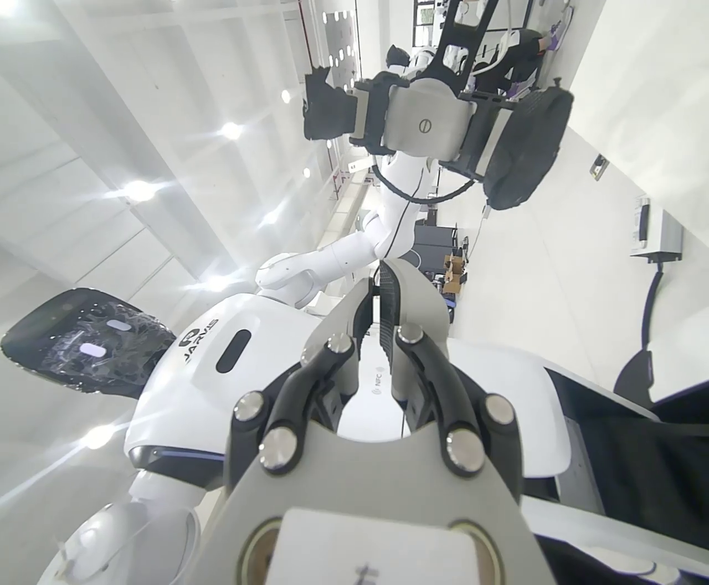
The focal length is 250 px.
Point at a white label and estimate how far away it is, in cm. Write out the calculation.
Pixel: (318, 547)
Opposite edges: (276, 546), (473, 546)
Span in the image = 473 − 276 = 197 px
Physical span ≈ 3.7 cm
Depth = focal length × physical span / span in the image = 250 × 3.7 / 197 = 4.7 cm
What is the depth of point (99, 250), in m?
3.122
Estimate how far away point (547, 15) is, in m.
2.152
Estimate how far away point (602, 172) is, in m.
1.329
